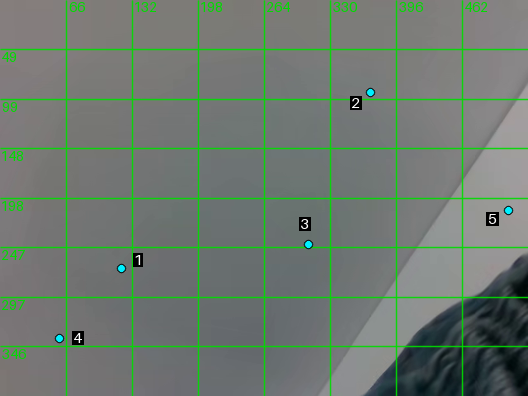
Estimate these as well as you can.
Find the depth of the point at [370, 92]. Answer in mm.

392 millimetres

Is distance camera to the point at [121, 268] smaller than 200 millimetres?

no

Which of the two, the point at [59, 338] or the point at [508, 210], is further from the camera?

the point at [59, 338]

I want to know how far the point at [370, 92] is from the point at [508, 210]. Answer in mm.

135 millimetres

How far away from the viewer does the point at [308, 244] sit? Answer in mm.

464 millimetres

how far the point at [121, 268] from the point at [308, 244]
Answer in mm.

173 millimetres

